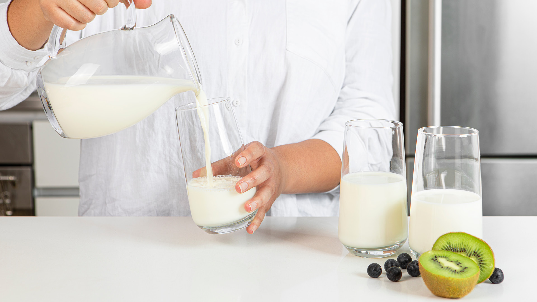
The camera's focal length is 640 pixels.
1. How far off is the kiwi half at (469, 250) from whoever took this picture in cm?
60.5 centimetres
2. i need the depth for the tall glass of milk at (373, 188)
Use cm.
64.3 centimetres
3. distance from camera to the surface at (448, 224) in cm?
62.4 centimetres
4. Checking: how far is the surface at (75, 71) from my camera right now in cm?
64.4 centimetres
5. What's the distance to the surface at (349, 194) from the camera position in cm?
65.6 centimetres
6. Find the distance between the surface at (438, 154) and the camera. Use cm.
61.9 centimetres
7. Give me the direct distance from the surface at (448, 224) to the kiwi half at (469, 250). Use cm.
3.3 centimetres
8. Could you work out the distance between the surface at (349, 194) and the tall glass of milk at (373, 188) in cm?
2.6 centimetres
